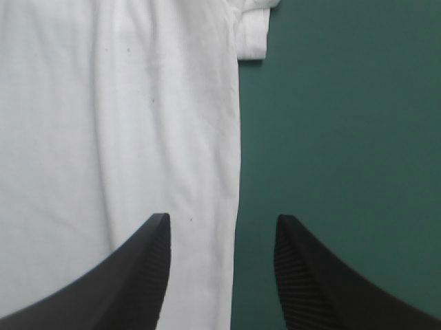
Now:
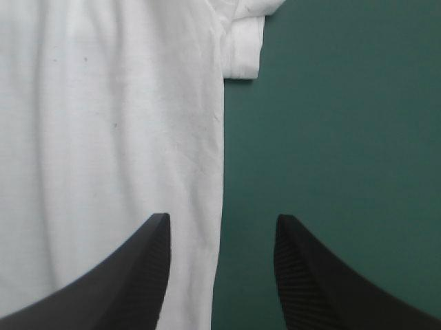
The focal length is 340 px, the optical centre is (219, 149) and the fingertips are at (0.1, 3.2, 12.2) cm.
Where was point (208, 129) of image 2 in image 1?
[226, 100]
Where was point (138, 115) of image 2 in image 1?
[170, 92]
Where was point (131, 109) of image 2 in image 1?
[165, 87]
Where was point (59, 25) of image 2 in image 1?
[108, 24]
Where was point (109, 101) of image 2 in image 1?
[148, 81]
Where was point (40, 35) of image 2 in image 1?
[94, 32]
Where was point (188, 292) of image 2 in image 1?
[214, 234]
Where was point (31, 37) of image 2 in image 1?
[87, 34]
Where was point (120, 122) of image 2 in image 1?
[157, 98]
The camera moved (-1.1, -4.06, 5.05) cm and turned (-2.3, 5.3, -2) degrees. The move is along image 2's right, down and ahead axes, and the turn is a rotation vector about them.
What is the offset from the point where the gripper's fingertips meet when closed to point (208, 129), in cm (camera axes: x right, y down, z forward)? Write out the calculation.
Same point in image 1: (226, 100)
Lens distortion: small
Corrected for the turn = (226, 100) rotated by (2.3, -5.3, 2) degrees = (196, 86)
Parallax in y = 86 - 129 = -43 px
Pixels from centre = 86 - 149 = -63 px
Depth = (focal length * move down - pixels from centre * move ahead) / parallax = (340 * (-4.06) - (-63) * 5.05) / (-43) = (-1380.4 - (-318.15)) / (-43) = -1062.25 / (-43) = 24.7 cm
Right of the camera = (x - centre x) * depth / focal length = (208 - 219) * 24.7 / 340 = -0.8 cm
Down from the camera = (y - centre y) * depth / focal length = (129 - 149) * 24.7 / 340 = -1.5 cm
From the fingertips = (right, down, depth) - fingertips = (-0.8, -1.5, 24.7) - (0.1, 3.2, 12.2) = (-0.9, -4.7, 12.5) cm
Is that point where the fingertips would close? no
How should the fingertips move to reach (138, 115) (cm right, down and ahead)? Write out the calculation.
Same point in image 1: (170, 92)
Lens distortion: small
Corrected for the turn = (170, 92) rotated by (2.3, -5.3, 2) degrees = (139, 74)
Parallax in y = 74 - 115 = -41 px
Pixels from centre = 74 - 149 = -75 px
Depth = (focal length * move down - pixels from centre * move ahead) / parallax = (340 * (-4.06) - (-75) * 5.05) / (-41) = (-1380.4 - (-378.75)) / (-41) = -1001.65 / (-41) = 24.4 cm
Right of the camera = (x - centre x) * depth / focal length = (138 - 219) * 24.4 / 340 = -5.8 cm
Down from the camera = (y - centre y) * depth / focal length = (115 - 149) * 24.4 / 340 = -2.4 cm
From the fingertips = (right, down, depth) - fingertips = (-5.8, -2.4, 24.4) - (0.1, 3.2, 12.2) = (-5.9, -5.6, 12.2) cm
Is that point where the fingertips would close? no
